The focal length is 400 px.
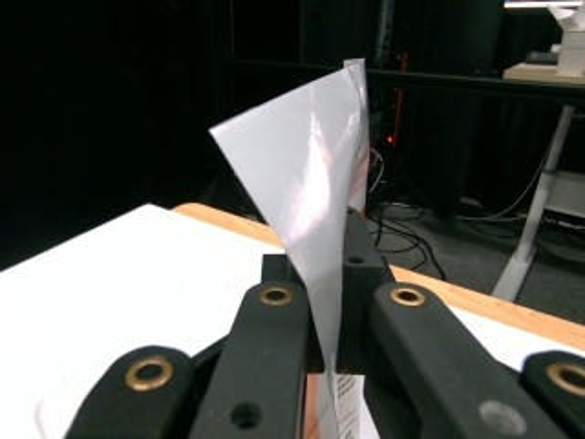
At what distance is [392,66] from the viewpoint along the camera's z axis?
181.4 cm

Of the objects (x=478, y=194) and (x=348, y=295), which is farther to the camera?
(x=478, y=194)

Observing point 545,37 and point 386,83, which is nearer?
point 386,83

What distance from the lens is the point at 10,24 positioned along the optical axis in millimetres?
851

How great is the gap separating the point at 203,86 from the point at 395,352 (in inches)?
53.32

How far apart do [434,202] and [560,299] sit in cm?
56.9

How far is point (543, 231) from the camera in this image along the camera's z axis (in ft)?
5.937

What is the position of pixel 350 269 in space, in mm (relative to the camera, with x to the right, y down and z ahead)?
(11, 10, 80)

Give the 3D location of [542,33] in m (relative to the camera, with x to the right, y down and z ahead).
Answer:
(0.937, -0.699, 1.501)

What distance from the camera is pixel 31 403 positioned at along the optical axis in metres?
0.283

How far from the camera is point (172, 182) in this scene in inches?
53.09

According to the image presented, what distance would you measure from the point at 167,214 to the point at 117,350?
0.778 ft

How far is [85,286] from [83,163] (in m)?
0.789

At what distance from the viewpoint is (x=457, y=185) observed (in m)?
1.520

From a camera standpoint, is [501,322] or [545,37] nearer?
[501,322]

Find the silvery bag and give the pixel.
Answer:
[313,192]

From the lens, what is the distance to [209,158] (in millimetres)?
1447

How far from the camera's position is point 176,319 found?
35.7cm
